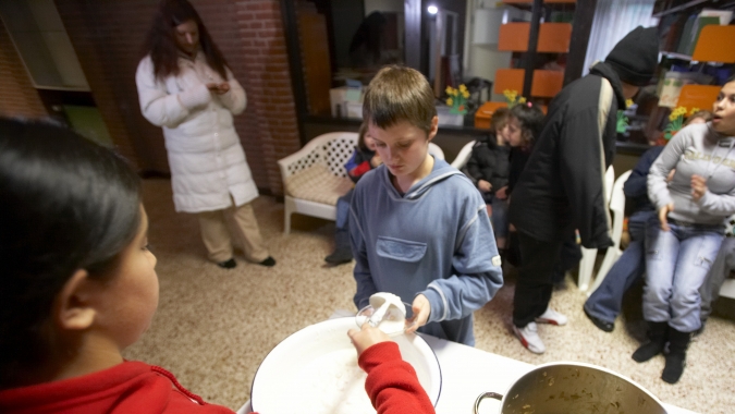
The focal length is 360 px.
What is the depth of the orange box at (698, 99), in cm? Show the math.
Opposite edges: (678, 97), (716, 99)
Real size ≈ 20.3 cm
Size in pixels = √((716 − 678)² + (99 − 97)²) = 38 px
Distance from the camera = focal length × real size / size in pixels = 360 × 20.3 / 38 = 192.3 cm
